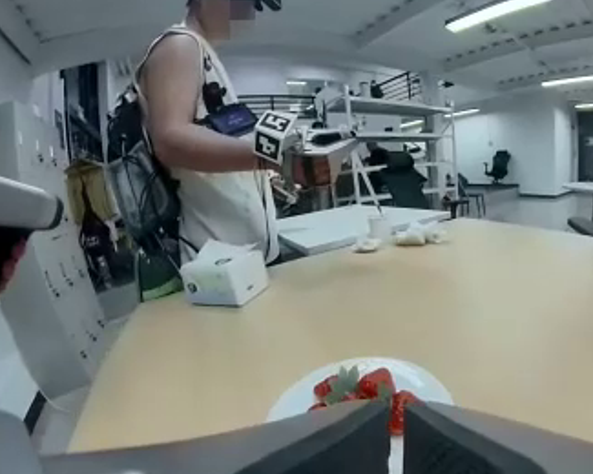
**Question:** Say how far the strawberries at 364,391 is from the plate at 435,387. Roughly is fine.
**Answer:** 6 centimetres

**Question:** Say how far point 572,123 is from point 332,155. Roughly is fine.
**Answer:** 618 centimetres

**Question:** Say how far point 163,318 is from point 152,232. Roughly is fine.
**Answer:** 27 centimetres

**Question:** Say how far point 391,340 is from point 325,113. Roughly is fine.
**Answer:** 370 centimetres

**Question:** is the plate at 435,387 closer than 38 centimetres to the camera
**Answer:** yes

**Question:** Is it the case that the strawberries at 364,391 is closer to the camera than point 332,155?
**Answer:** yes

